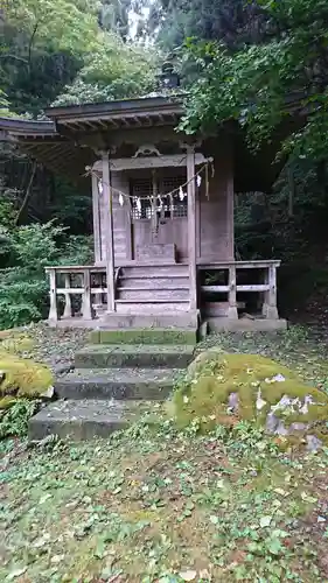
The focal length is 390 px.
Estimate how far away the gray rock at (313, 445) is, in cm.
336.3
